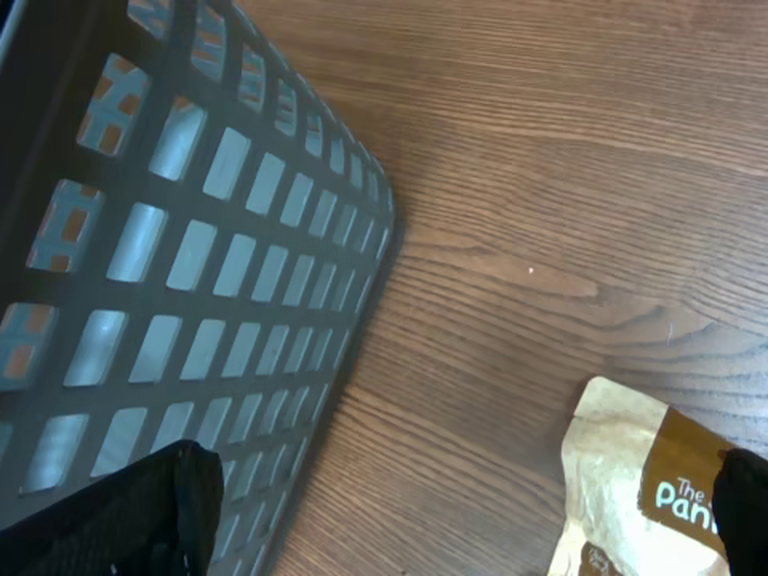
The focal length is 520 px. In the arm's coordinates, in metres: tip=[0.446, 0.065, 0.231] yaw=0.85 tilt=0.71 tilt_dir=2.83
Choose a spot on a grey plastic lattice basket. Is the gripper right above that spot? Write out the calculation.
Grey plastic lattice basket: pixel (175, 226)
Where the gripper would land: (579, 414)
Error right in the picture ≈ -0.117 m
Error up in the picture ≈ 0.068 m
Picture right, in the arm's axes = (cos(yaw), sin(yaw)) = (cos(0.85), sin(0.85)) = (0.660, 0.751)
Picture up, in the arm's axes = (-sin(yaw), cos(yaw)) = (-0.751, 0.660)
Move = error right × picture right + error up × picture up = -0.117 × (0.660, 0.751) + 0.068 × (-0.751, 0.660) = (-0.128, -0.043) m
Target = tip + move = (0.446, 0.065) + (-0.128, -0.043) = (0.318, 0.022) m
Distance to move = √((-0.128)² + (-0.043)²) = 0.135 m
Lined up (within 0.02 m)? 0.135 ≥ 0.02, so no
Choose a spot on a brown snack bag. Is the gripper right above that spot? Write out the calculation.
Brown snack bag: pixel (640, 455)
Where the gripper would land: (579, 414)
Error right in the picture ≈ 0.031 m
Error up in the picture ≈ -0.019 m
Picture right, in the arm's axes = (cos(yaw), sin(yaw)) = (cos(0.85), sin(0.85)) = (0.660, 0.751)
Picture up, in the arm's axes = (-sin(yaw), cos(yaw)) = (-0.751, 0.660)
Move = error right × picture right + error up × picture up = 0.031 × (0.660, 0.751) + (-0.019) × (-0.751, 0.660) = (0.035, 0.011) m
Target = tip + move = (0.446, 0.065) + (0.035, 0.011) = (0.481, 0.076) m
Distance to move = √(0.035² + 0.011²) = 0.037 m
Lined up (within 0.02 m)? 0.037 ≥ 0.02, so no
